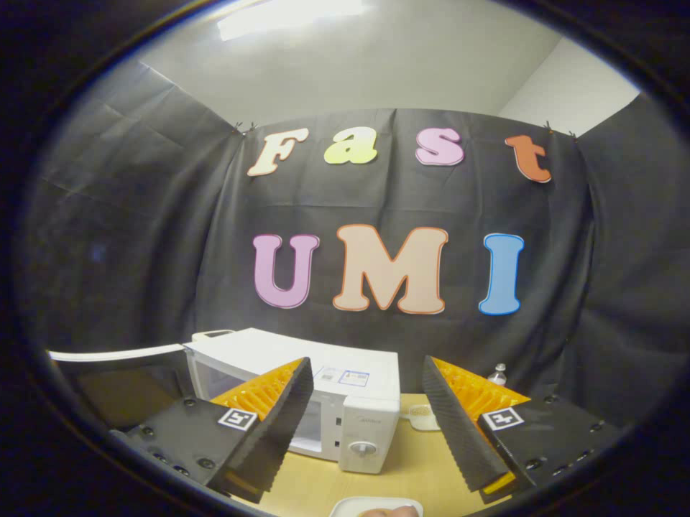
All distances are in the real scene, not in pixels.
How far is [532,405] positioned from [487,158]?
38.02 inches

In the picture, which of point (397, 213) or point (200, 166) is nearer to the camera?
point (397, 213)

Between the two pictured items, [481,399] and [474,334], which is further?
[474,334]

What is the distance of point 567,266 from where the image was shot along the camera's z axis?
549 millimetres

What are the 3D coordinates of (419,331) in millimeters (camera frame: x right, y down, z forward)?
(234, 267, 678)

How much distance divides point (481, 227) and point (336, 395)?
0.716m

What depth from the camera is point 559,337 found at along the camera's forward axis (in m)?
0.529

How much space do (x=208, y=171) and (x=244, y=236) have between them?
0.478 m

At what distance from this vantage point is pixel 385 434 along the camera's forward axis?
9.13 inches

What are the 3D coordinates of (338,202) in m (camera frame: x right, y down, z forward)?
(-0.025, -0.231, 0.823)

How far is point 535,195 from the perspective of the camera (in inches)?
24.91

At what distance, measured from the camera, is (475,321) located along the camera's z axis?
638 millimetres

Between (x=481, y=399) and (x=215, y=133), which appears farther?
(x=215, y=133)

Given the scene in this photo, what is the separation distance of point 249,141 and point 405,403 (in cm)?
148.0

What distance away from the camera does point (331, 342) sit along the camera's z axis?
0.742m

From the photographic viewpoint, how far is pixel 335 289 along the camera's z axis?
30.27 inches

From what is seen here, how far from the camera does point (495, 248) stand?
657mm
